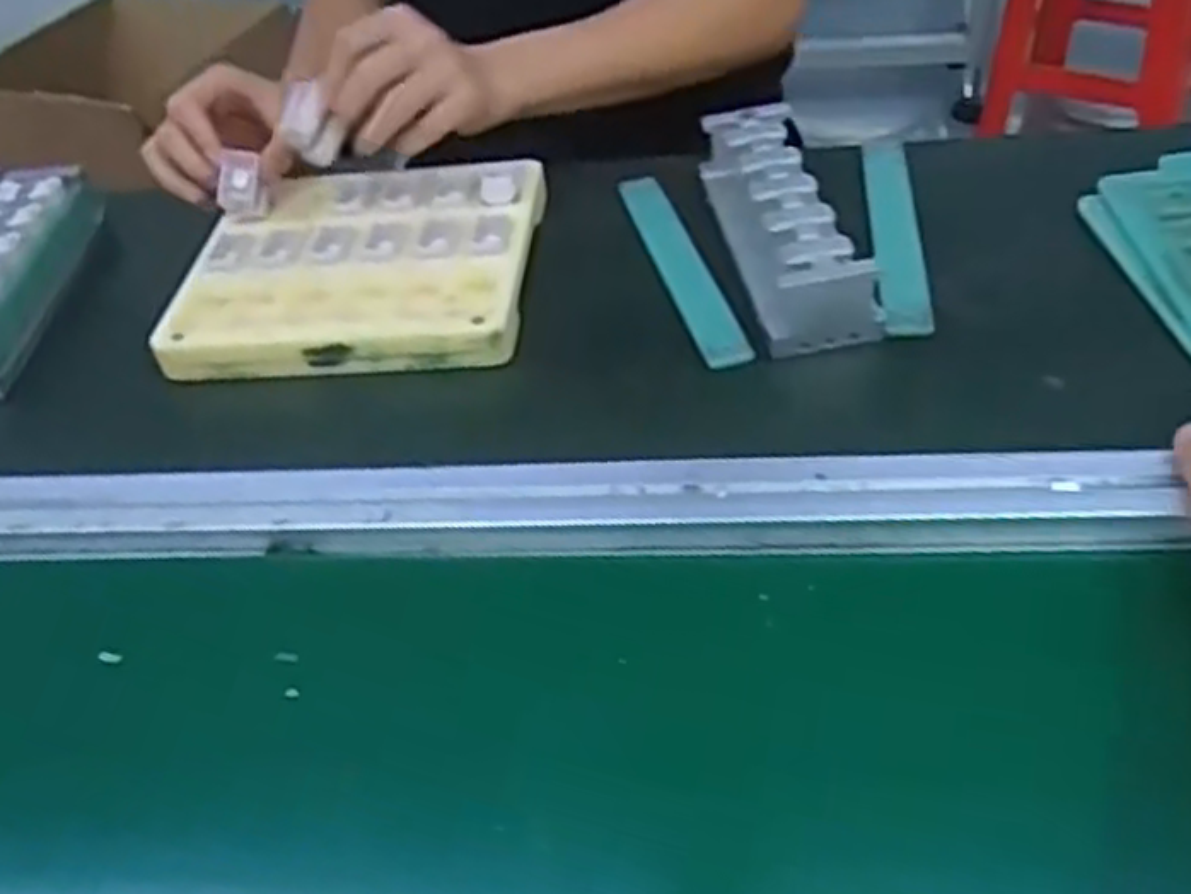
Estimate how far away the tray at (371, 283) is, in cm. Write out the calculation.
Opposite edges: (177, 288), (527, 265)
Real size ≈ 20.4 cm
Apparent size = sqrt((527 - 177)^2 + (288 - 265)^2) = 351 px
Focal length ≈ 1170 px
Depth = focal length * real size / apparent size = 1170 * 20.4 / 351 = 68.0 cm
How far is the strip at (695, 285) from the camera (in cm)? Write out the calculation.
Opposite edges: (636, 179), (734, 366)
Real size ≈ 12.1 cm
Apparent size = sqrt((734 - 636)^2 + (366 - 179)^2) = 211 px
Depth = focal length * real size / apparent size = 1170 * 12.1 / 211 = 67.1 cm
